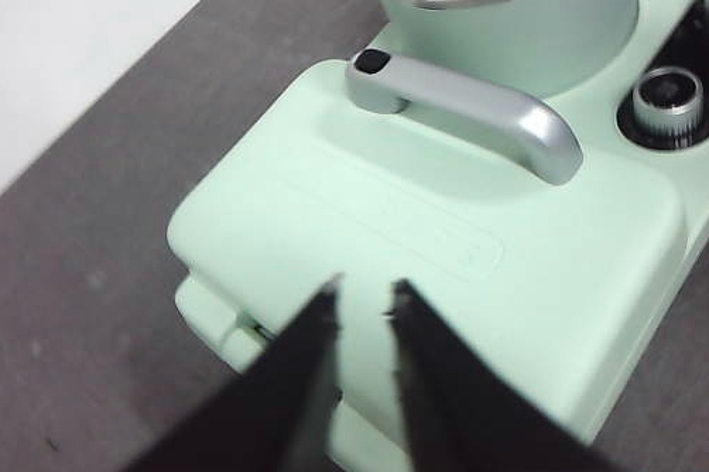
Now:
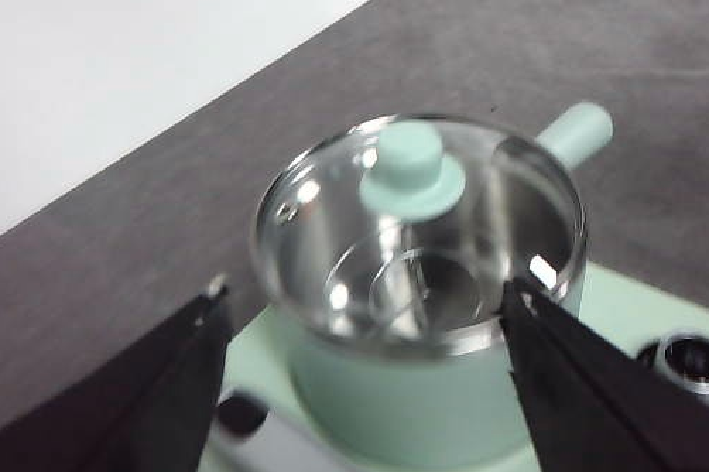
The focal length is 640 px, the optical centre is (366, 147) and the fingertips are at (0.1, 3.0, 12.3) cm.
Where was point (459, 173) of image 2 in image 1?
out of view
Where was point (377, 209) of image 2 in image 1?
out of view
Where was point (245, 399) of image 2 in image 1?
[374, 51]
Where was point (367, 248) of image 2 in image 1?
out of view
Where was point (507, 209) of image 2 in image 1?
out of view
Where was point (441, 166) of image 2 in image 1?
out of view
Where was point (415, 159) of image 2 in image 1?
out of view
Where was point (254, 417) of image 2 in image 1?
[383, 58]
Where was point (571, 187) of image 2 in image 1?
out of view
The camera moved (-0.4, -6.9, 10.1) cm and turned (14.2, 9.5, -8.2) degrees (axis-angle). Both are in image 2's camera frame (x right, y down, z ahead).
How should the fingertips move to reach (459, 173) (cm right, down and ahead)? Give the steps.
In image 1: out of view, so can't triangulate
Estimated depth: about 29.6 cm
Right of the camera = (x - centre x) * depth / focal length = (459 - 366) * 29.6 / 640 = 4.3 cm
Down from the camera = (y - centre y) * depth / focal length = (173 - 147) * 29.6 / 640 = 1.2 cm
Offset = (right, down, depth) - fingertips = (4.3, 1.2, 29.6) - (0.1, 3.0, 12.3) = (4.2, -1.8, 17.3) cm
Between the fingers? no
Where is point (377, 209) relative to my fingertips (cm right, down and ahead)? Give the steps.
In image 1: out of view, so can't triangulate
Estimated depth: about 29.4 cm
Right of the camera = (x - centre x) * depth / focal length = (377 - 366) * 29.4 / 640 = 0.5 cm
Down from the camera = (y - centre y) * depth / focal length = (209 - 147) * 29.4 / 640 = 2.8 cm
Offset = (right, down, depth) - fingertips = (0.5, 2.8, 29.4) - (0.1, 3.0, 12.3) = (0.4, -0.2, 17.1) cm
Between the fingers? no
